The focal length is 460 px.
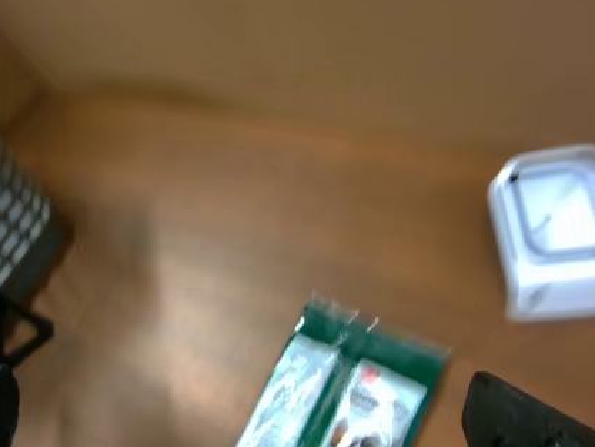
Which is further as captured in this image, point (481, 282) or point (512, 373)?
point (481, 282)

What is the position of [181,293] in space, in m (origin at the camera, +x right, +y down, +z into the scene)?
(-0.136, 0.082, 0.527)

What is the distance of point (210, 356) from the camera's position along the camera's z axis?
47.7cm

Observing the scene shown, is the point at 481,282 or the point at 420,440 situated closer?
the point at 420,440

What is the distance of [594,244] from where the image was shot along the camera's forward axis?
1.316ft

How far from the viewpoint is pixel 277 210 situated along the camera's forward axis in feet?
1.85

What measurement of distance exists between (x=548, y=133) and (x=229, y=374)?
40.7 centimetres

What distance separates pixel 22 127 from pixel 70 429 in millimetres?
579

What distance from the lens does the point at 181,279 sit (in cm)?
53.7

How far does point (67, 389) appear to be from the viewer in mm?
488

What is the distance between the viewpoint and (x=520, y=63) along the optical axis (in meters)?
0.45

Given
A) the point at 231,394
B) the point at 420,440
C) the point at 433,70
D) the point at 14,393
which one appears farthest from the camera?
the point at 433,70

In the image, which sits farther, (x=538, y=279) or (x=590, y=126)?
(x=590, y=126)

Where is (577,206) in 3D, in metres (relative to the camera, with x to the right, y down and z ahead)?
(0.229, -0.014, 0.412)

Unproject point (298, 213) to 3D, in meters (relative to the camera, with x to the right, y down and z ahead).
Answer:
(-0.001, -0.012, 0.556)

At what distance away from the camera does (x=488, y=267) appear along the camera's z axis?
475 mm

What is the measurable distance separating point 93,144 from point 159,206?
20.8cm

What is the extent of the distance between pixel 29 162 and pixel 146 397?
1.601ft

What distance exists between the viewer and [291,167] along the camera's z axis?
1.967ft

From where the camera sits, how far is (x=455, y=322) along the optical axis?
17.77 inches

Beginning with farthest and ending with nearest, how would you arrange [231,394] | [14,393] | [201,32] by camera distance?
1. [201,32]
2. [231,394]
3. [14,393]

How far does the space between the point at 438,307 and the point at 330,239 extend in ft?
0.44

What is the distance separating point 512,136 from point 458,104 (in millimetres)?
68
